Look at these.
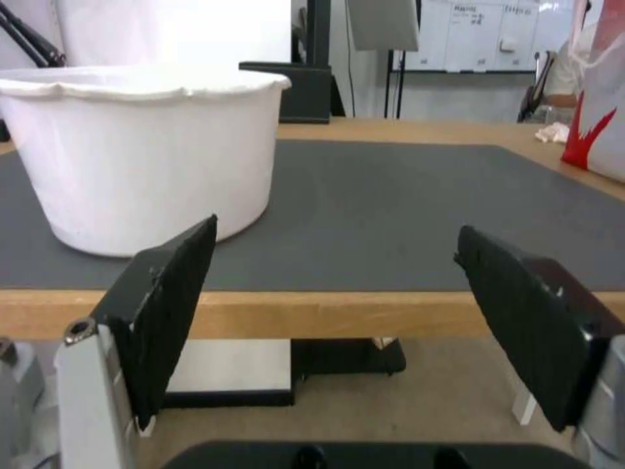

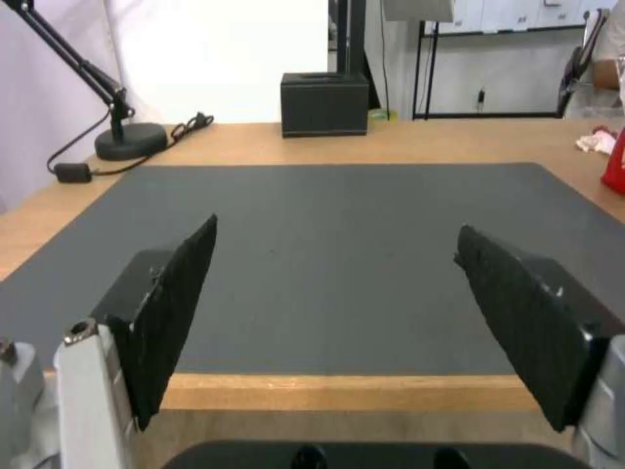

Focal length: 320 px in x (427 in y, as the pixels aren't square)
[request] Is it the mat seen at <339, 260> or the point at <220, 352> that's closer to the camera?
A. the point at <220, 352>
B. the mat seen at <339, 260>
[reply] A
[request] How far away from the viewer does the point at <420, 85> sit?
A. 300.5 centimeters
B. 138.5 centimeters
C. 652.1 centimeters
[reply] A
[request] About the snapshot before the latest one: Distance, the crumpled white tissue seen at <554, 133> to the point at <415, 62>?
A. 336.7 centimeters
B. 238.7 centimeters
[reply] B
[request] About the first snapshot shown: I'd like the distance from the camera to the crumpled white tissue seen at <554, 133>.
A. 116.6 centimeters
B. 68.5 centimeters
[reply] B
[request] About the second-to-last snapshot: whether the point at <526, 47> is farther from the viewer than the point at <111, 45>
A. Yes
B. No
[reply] A
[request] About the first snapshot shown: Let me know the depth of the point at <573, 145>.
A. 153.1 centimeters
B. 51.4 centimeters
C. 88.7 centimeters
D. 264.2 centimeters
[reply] B
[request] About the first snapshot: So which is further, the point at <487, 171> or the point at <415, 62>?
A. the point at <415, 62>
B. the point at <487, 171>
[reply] A
